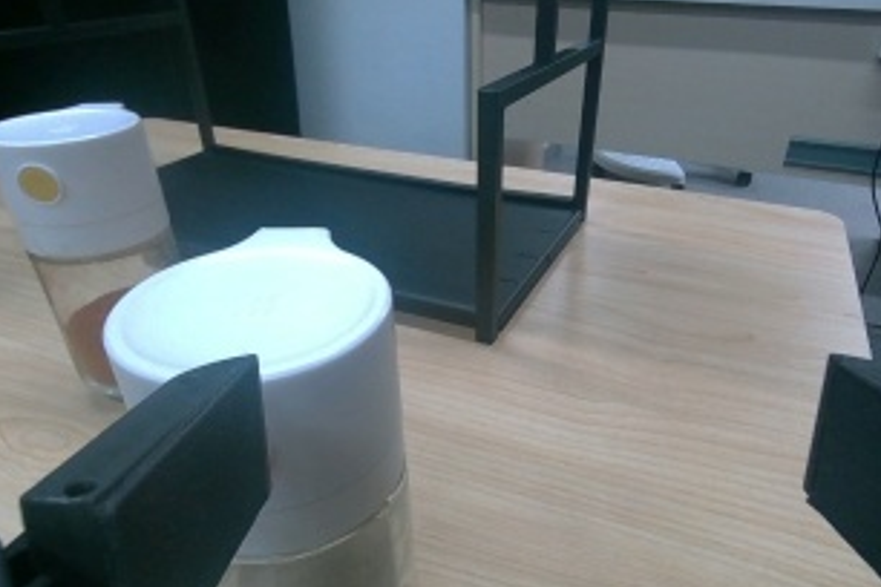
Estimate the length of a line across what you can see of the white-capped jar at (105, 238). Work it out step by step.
Real size ≈ 6.5 cm
Edge pixels: (35, 268), (165, 213)
Apparent size = √((165 − 35)² + (268 − 213)²) = 141 px
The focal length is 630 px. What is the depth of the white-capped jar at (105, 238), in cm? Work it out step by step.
Distance from the camera = focal length × real size ÷ apparent size = 630 × 6.5 ÷ 141 = 29.0 cm
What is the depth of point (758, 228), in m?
0.584
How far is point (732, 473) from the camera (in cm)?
31.3
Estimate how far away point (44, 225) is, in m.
0.284
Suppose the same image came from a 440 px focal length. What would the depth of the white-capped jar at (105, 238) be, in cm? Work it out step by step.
Distance from the camera = focal length × real size ÷ apparent size = 440 × 6.5 ÷ 141 = 20.3 cm
